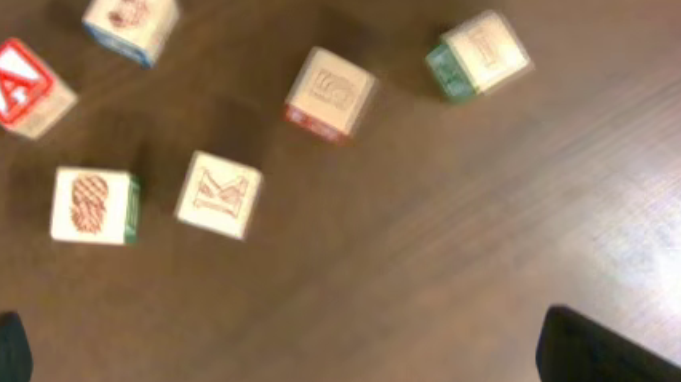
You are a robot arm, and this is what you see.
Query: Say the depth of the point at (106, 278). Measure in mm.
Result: Maybe 239 mm.
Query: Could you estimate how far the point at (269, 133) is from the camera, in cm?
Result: Estimated at 25.8 cm.
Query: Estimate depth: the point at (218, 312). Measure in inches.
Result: The depth is 9.8 in.
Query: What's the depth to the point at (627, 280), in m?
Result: Around 0.291 m.
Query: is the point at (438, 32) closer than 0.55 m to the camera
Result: Yep.
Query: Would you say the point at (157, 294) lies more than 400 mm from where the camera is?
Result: Nope.
